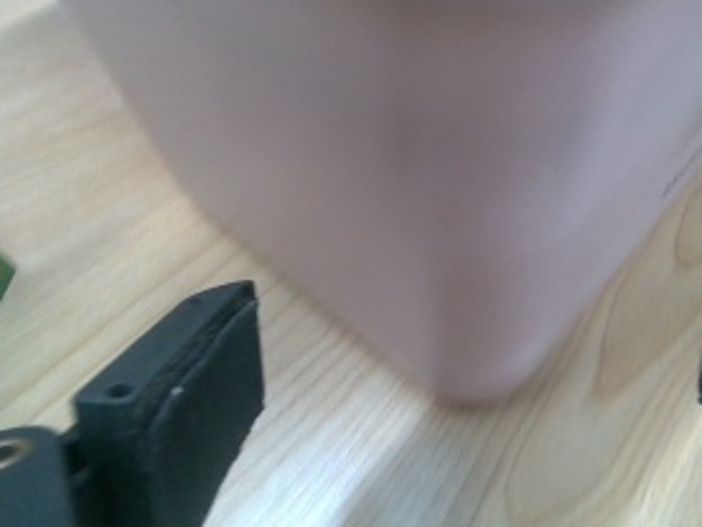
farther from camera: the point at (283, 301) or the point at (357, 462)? point at (283, 301)
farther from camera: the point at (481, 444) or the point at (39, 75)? point at (39, 75)
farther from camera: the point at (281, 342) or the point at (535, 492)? point at (281, 342)
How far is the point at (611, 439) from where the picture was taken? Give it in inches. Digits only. 5.6
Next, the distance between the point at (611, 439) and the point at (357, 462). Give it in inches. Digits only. 2.8
